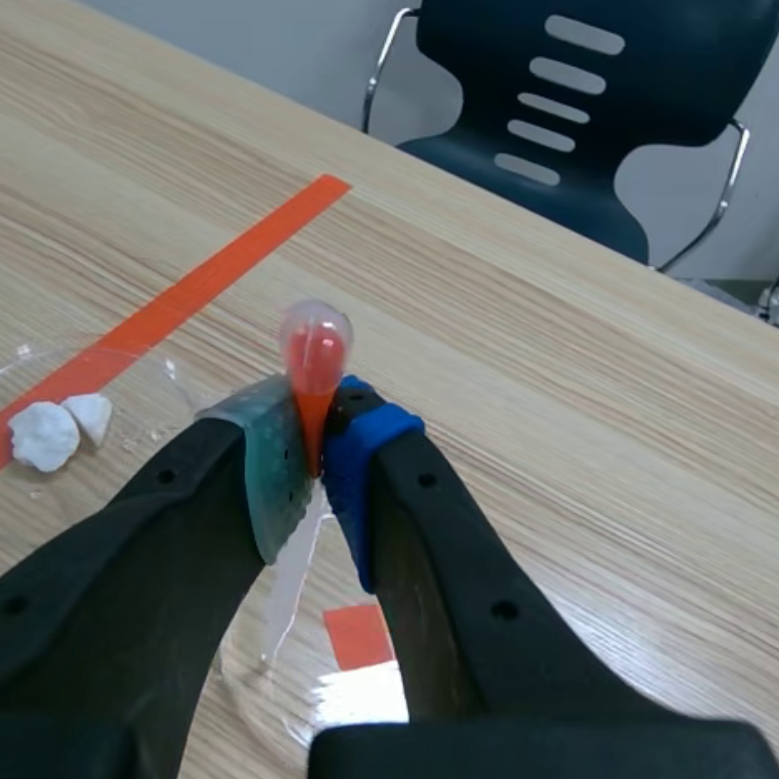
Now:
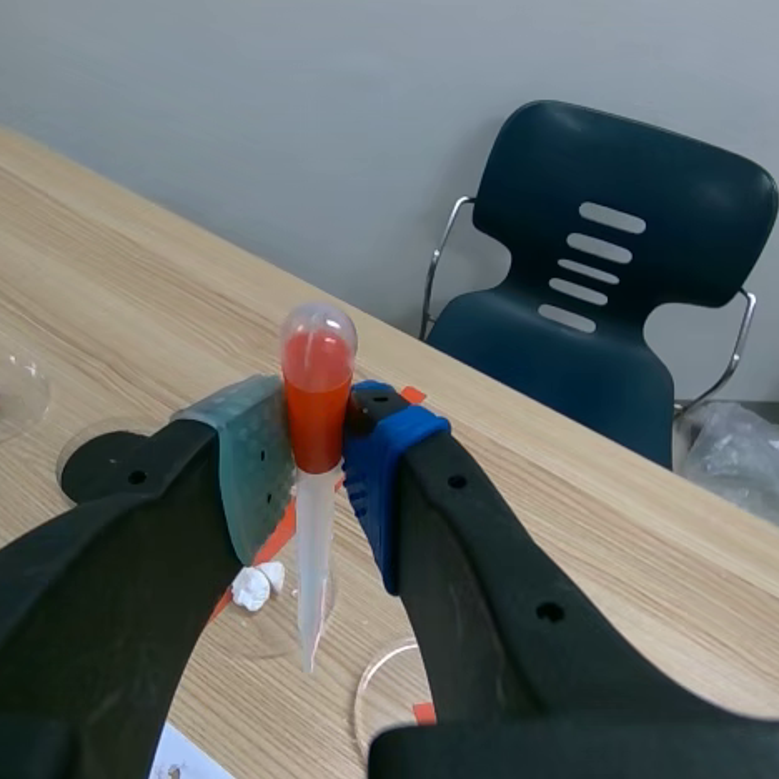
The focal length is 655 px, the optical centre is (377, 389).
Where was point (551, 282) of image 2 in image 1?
[510, 124]
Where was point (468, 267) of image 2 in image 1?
[412, 107]
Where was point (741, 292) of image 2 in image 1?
[732, 124]
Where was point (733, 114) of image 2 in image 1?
out of view
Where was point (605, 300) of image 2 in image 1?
[571, 145]
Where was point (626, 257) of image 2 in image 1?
[599, 86]
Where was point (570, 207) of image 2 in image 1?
[534, 21]
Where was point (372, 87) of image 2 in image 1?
out of view
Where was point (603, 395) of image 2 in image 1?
hidden
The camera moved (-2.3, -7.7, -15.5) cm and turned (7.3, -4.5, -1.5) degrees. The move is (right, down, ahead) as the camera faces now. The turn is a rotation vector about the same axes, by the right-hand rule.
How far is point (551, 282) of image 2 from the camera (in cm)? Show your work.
Same point in image 1: (510, 124)
Lens distortion: small
With the camera's turn undone = (510, 124) rotated by (-7.3, 4.5, 1.5) degrees = (564, 217)
Parallax in y = 217 - 282 = -65 px
Pixels from centre = 217 - 389 = -172 px
Depth = (focal length * move down - pixels from centre * move ahead) / parallax = (655 * (-7.7) - (-172) * (-15.5)) / (-65) = (-5043.5 - 2666) / (-65) = -7709.5 / (-65) = 118.6 cm
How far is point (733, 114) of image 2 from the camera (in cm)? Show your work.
Same point in image 1: out of view, so can't triangulate
Depth by eye ~ 109.1 cm
